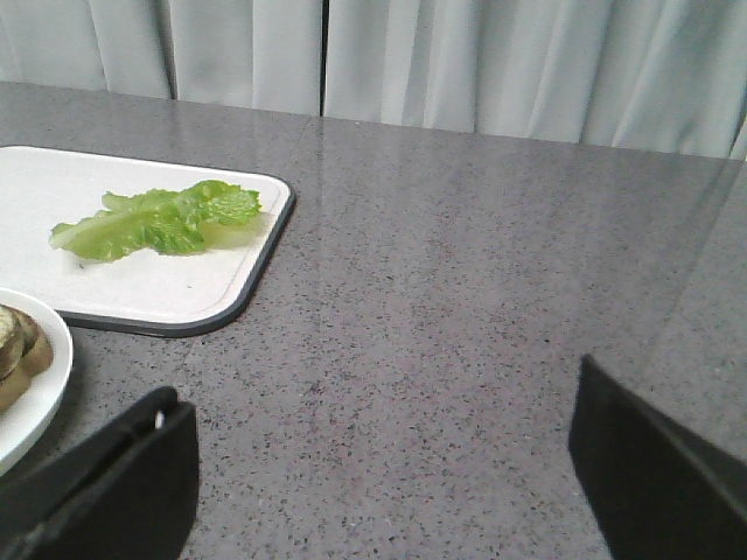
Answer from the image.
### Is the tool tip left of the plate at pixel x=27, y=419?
No

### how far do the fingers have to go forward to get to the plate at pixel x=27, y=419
In the pointing direction, the distance still to close between the jaws and the plate at pixel x=27, y=419 is 15.5 centimetres.

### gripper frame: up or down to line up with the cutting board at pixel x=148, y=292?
In gripper coordinates, pointing straight at the cutting board at pixel x=148, y=292 requires the gripper to move down.

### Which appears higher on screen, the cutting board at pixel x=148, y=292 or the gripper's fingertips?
In the picture, the cutting board at pixel x=148, y=292 appears higher than the gripper's fingertips.

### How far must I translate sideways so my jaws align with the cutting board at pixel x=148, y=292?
Measured left/right from the fingertips, the cutting board sits 16.1 centimetres left.

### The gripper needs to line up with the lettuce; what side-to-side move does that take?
Measured left/right from the fingertips, the lettuce sits 17.3 centimetres left.

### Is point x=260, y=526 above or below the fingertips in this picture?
In the picture, point x=260, y=526 is below the fingertips.

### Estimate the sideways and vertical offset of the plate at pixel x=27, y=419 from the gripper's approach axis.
In the gripper's frame, pointing the fingers straight at the plate at pixel x=27, y=419 calls for a shift of 18.2 centimetres left and 10.9 centimetres down.

